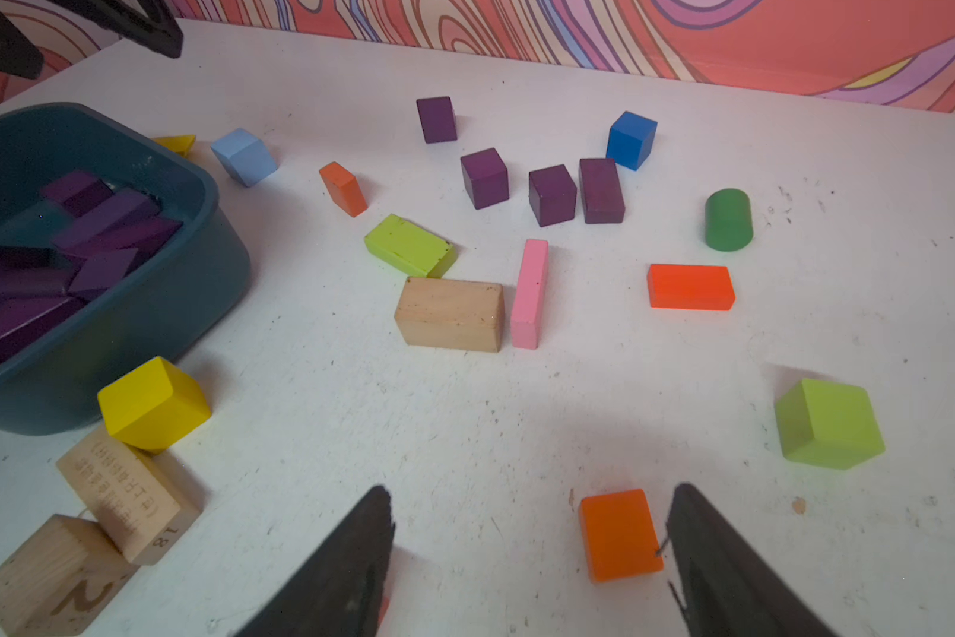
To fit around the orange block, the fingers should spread 3.2 centimeters.
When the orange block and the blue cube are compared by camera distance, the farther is the blue cube.
